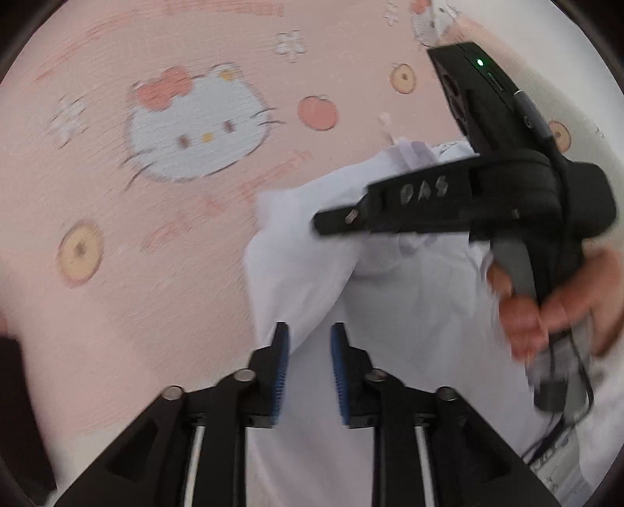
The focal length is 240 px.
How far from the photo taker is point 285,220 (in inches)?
8.09

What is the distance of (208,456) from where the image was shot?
4.0cm

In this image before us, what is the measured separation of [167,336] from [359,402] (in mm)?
171

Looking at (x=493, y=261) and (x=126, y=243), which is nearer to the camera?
(x=493, y=261)

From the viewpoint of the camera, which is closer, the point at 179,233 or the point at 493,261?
the point at 493,261

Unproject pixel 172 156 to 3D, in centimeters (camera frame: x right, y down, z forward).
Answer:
(-13.2, -10.3, 18.7)

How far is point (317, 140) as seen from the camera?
0.26m

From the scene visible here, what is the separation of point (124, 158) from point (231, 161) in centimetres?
11.3

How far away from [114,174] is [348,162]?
0.26m

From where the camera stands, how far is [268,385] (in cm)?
7.4

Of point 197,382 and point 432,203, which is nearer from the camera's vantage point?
point 432,203

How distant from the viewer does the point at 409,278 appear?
0.21 m

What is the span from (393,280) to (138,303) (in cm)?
23.1

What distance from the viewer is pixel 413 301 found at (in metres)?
0.20

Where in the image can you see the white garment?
(304, 281)

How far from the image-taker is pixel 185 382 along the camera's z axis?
0.16 m

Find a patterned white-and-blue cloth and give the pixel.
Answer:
(562,460)

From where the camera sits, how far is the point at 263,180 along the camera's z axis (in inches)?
9.25

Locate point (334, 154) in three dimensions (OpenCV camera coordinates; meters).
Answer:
(0.029, -0.132, 0.270)
